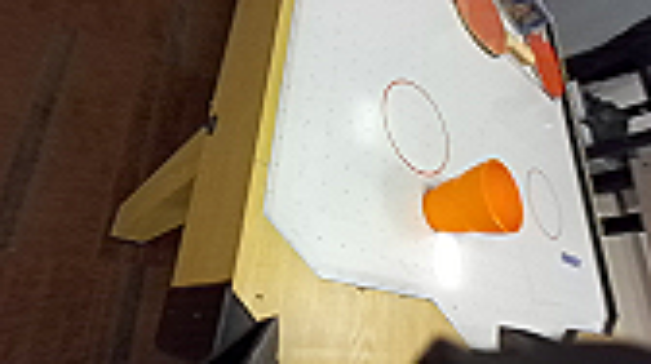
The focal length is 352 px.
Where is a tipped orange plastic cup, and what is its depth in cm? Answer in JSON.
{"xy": [474, 199], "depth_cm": 34.0}
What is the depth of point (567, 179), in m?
0.71
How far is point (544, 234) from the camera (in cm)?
57.9
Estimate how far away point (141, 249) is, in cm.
91.3
